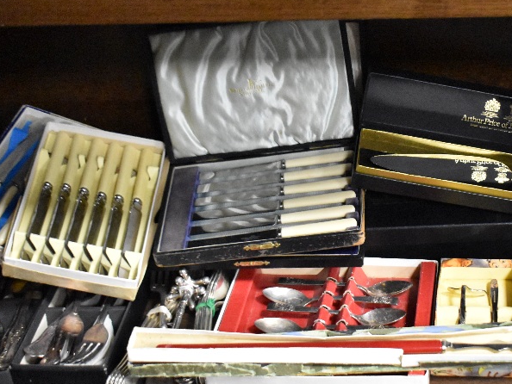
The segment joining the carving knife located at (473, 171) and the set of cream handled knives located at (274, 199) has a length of 0.25 m.
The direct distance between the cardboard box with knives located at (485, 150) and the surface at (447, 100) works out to 0.08 m.
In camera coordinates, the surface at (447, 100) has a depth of 1.54 m.
